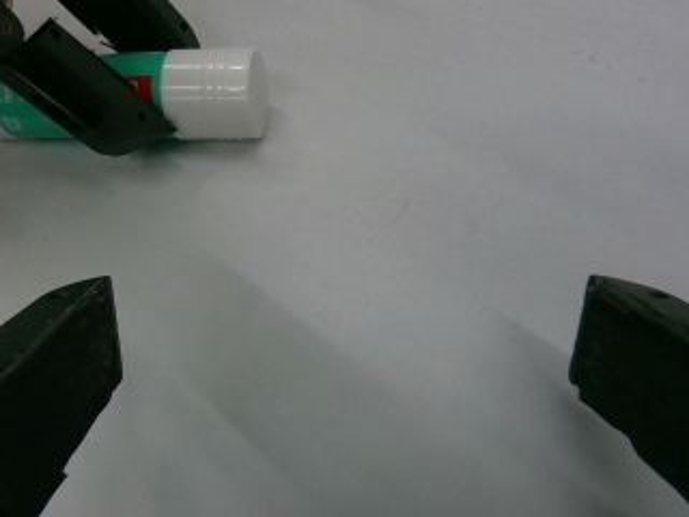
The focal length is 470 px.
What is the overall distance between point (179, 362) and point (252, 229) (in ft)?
0.136

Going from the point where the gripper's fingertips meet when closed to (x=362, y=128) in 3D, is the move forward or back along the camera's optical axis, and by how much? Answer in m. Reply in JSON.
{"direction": "forward", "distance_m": 0.033}

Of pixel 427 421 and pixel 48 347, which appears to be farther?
pixel 427 421

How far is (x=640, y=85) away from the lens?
148mm

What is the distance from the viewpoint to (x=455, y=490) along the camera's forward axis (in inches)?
3.92

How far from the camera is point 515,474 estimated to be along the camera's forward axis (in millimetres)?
101

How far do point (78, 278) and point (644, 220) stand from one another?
6.02 inches

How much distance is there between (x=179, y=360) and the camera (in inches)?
4.49

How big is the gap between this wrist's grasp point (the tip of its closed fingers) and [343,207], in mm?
29

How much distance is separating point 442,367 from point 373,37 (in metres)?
0.116

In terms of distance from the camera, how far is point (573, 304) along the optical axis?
117mm

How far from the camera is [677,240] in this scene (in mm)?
124

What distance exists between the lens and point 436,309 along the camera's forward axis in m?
0.118

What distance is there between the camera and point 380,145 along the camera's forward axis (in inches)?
5.61

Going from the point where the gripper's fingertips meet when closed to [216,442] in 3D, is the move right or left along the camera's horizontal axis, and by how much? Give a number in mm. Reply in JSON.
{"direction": "left", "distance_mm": 28}

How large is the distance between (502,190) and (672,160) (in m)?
0.046

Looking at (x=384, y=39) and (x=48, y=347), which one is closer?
(x=48, y=347)

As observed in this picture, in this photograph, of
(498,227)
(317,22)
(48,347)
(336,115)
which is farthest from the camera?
(317,22)

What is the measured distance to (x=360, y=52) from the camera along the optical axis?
6.37 inches

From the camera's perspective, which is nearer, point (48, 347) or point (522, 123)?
point (48, 347)

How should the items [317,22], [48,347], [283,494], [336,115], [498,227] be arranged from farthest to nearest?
1. [317,22]
2. [336,115]
3. [498,227]
4. [283,494]
5. [48,347]

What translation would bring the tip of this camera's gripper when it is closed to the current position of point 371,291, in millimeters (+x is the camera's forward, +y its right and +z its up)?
(8, 8, -2)

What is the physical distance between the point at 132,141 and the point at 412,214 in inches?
3.19

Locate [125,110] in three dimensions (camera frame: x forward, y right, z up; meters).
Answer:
(0.120, -0.058, 0.039)

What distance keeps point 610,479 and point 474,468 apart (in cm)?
2.6

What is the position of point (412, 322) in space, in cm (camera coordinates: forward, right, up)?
(11.7, 1.6, -1.6)

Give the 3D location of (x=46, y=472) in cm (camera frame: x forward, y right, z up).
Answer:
(6.2, -4.2, -3.0)
